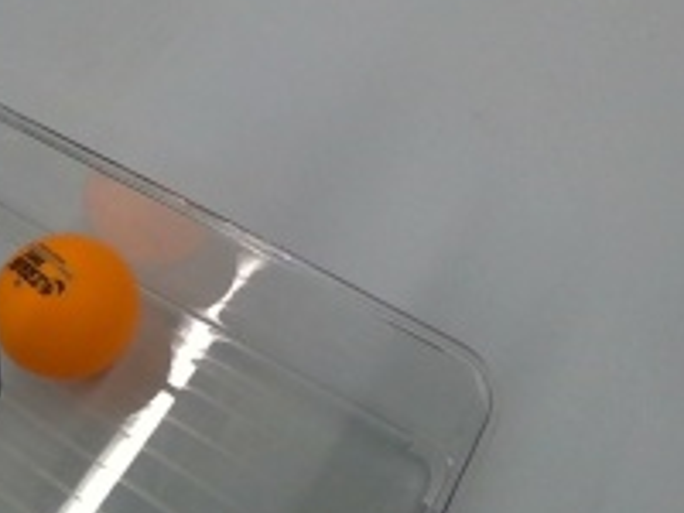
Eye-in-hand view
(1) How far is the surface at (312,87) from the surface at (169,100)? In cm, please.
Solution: A straight line from the surface at (312,87) to the surface at (169,100) would be 5.4 cm long.
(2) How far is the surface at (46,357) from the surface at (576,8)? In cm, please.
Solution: A straight line from the surface at (46,357) to the surface at (576,8) would be 22.3 cm long.
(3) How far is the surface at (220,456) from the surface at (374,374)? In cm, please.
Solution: A straight line from the surface at (220,456) to the surface at (374,374) would be 5.0 cm long.
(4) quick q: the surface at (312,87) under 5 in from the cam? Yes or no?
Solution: No.
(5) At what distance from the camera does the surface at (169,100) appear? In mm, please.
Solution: Relative to the camera, the surface at (169,100) sits at a depth of 269 mm.
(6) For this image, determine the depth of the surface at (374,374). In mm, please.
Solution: The depth of the surface at (374,374) is 222 mm.
